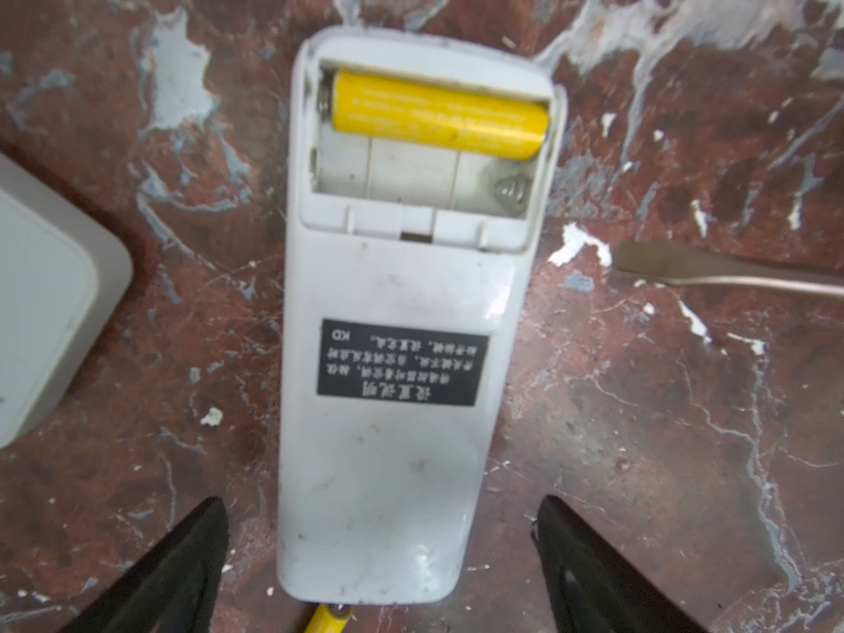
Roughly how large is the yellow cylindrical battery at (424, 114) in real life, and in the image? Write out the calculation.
Real size: about 4.0 cm
Endpoints: (332, 99), (545, 134)
Apparent size = sqrt((545 - 332)^2 + (134 - 99)^2) = 216 px
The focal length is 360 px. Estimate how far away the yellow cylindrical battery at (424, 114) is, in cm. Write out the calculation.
Distance from the camera = focal length * real size / apparent size = 360 * 4.0 / 216 = 6.7 cm
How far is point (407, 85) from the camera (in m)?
0.064
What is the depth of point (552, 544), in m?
0.086
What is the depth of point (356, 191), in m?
0.069
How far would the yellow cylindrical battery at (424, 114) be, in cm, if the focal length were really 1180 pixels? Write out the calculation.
Distance from the camera = focal length * real size / apparent size = 1180 * 4.0 / 216 = 21.9 cm
